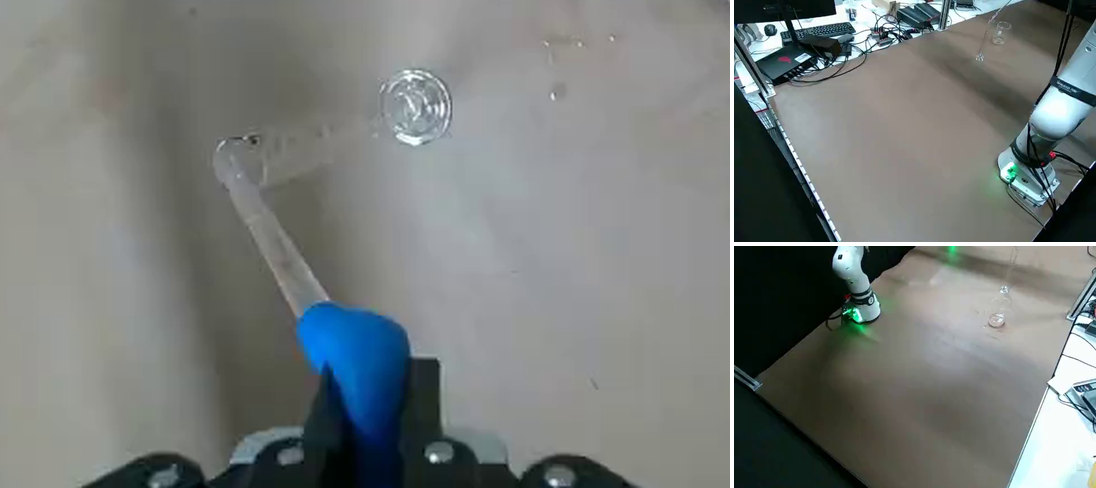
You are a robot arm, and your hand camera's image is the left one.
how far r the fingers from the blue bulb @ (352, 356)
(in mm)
24

